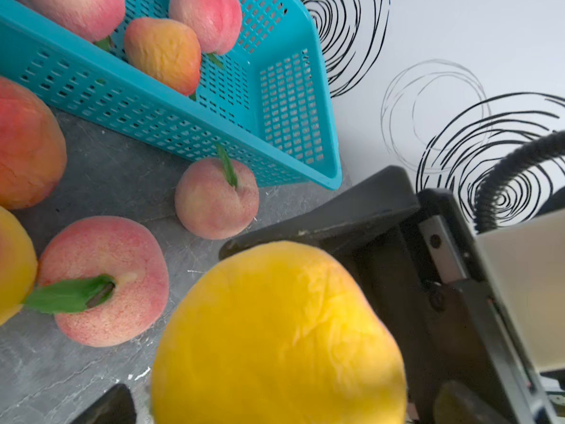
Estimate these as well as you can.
Q1. In a list sorted by decreasing x-coordinate, would an object exactly at the image centre come after or before the basket at (146, 115)?
A1. before

Q2. Scanning this image right to left, as in Arabic, would you reach the basket at (146, 115) before or after the centre?
A2. after

